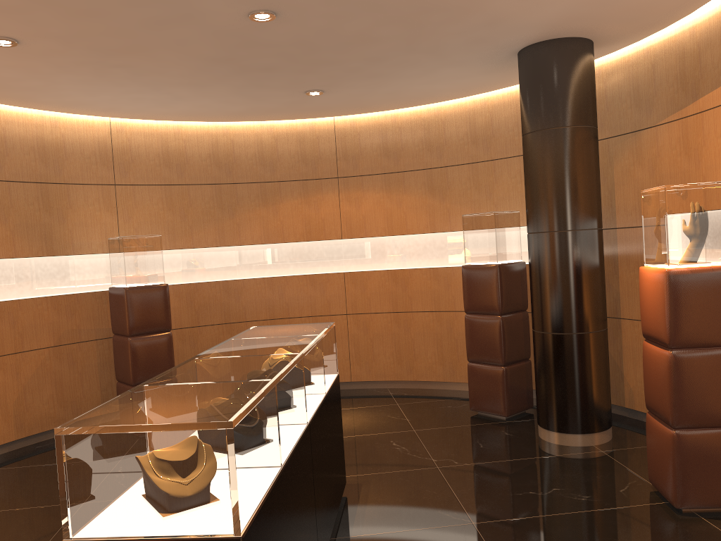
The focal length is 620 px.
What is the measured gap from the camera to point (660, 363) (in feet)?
12.7

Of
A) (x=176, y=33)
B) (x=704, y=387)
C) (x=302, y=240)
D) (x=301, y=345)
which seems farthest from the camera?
(x=302, y=240)

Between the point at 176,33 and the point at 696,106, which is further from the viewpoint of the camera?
the point at 696,106

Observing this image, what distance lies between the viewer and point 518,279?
6.07m

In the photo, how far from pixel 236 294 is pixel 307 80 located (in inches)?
112

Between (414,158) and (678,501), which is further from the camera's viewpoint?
(414,158)

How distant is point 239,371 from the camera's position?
9.24ft

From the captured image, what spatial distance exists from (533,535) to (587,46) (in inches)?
147

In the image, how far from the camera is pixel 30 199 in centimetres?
622

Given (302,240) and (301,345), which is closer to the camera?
(301,345)

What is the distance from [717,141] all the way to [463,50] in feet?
6.74

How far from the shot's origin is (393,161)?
741 centimetres

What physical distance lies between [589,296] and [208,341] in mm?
4383

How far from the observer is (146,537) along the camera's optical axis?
2029mm

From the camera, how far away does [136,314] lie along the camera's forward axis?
241 inches

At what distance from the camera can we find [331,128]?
297 inches

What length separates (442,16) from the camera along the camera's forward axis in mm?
4347

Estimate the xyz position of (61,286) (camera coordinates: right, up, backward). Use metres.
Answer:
(-3.09, -0.16, -6.45)

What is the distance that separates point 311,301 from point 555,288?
132 inches

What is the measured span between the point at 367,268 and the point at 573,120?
3249mm

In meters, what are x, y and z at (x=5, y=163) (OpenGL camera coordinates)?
(-3.43, 1.03, -6.02)

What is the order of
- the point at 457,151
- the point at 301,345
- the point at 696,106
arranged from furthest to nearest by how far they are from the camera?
the point at 457,151 → the point at 696,106 → the point at 301,345

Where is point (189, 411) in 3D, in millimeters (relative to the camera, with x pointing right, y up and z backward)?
(-589, -485, -2143)
